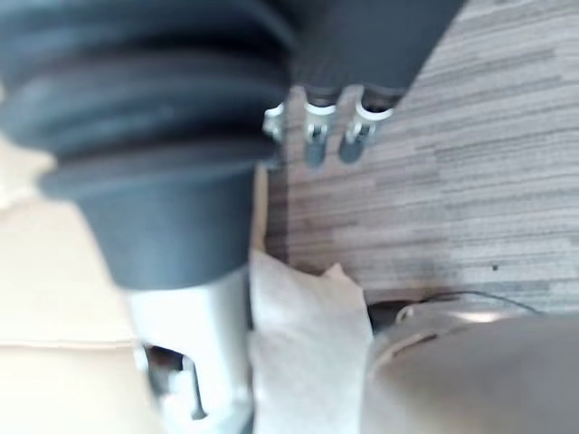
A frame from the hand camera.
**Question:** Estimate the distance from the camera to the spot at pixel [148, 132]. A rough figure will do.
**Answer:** Measured from the camera, the spot at pixel [148, 132] is 8 cm away.

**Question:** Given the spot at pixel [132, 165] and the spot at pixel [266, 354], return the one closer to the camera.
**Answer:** Looking at the spot at pixel [132, 165] and the spot at pixel [266, 354], the camera sits closer to the spot at pixel [132, 165].

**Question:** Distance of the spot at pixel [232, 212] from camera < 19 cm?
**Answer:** yes

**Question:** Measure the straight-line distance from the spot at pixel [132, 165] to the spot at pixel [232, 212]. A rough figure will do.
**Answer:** From the spot at pixel [132, 165] to the spot at pixel [232, 212] it is 3 cm.

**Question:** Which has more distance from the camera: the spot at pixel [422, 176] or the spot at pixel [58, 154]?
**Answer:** Depth comparison of the spot at pixel [58, 154] and the spot at pixel [422, 176]: the farther is the spot at pixel [422, 176].

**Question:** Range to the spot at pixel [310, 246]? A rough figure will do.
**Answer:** From where the picture was taken, the spot at pixel [310, 246] is about 64 cm away.

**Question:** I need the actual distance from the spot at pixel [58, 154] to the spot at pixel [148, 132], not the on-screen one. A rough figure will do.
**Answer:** The distance from the spot at pixel [58, 154] to the spot at pixel [148, 132] is 3 cm.

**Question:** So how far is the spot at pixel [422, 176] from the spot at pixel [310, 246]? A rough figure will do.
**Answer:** The spot at pixel [422, 176] and the spot at pixel [310, 246] sit about 29 cm from each other.

